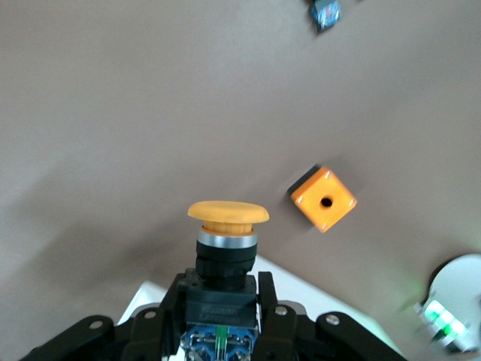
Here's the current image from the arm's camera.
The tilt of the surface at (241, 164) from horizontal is 0 deg.
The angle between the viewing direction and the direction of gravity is 16 deg.
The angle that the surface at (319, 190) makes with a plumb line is 89 deg.
